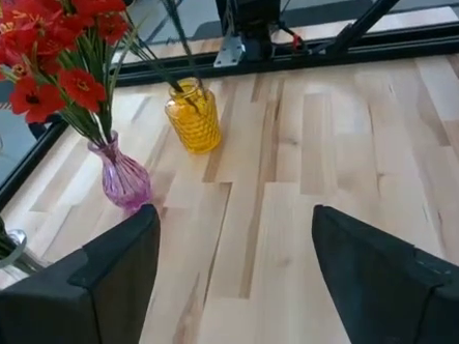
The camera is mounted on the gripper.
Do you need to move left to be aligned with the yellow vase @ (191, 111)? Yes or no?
Yes.
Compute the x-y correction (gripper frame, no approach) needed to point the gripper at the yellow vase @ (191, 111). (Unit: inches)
1.3 inches to the left and 1.6 inches down.
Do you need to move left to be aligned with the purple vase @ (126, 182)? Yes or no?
Yes.
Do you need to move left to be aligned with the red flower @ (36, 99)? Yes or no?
Yes.
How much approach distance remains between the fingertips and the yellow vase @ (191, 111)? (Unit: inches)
14.3 inches.
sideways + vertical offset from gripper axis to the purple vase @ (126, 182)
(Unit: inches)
4.4 inches to the left and 4.4 inches down.
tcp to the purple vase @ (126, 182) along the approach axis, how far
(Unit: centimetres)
28.5 centimetres.
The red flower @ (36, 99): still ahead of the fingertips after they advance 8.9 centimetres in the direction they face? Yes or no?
Yes.
